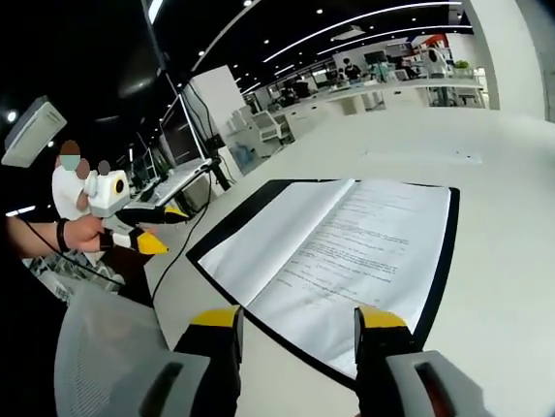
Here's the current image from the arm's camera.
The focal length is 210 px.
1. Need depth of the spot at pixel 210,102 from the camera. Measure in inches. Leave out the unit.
154.0
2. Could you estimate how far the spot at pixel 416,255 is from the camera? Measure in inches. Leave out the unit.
7.3
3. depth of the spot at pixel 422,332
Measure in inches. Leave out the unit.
4.8
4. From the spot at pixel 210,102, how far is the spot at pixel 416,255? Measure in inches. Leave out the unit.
186.2
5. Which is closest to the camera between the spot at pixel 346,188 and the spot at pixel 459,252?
spot at pixel 459,252
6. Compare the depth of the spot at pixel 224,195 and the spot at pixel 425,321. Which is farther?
spot at pixel 224,195
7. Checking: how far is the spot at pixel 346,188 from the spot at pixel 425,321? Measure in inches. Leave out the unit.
10.7
